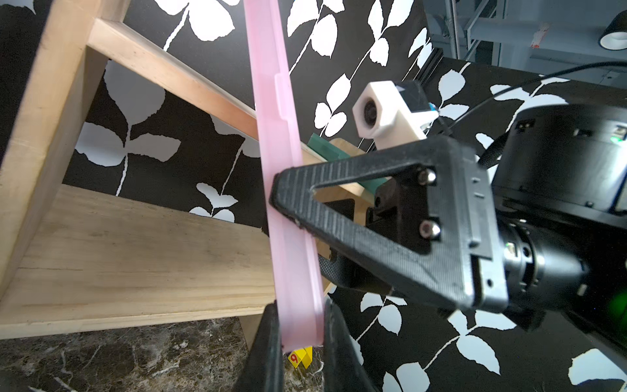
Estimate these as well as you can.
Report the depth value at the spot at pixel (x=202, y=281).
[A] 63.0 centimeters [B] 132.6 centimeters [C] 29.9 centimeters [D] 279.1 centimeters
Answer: C
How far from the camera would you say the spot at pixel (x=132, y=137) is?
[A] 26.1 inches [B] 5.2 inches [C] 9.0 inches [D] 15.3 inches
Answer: D
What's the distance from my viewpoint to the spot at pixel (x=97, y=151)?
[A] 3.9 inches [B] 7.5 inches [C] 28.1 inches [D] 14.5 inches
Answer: D
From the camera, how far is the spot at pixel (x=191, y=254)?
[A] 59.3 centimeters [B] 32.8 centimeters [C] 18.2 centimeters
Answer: B
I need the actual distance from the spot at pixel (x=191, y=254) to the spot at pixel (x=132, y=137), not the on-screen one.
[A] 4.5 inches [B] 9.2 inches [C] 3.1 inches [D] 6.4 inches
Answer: B
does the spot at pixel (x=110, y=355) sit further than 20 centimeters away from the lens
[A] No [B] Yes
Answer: B
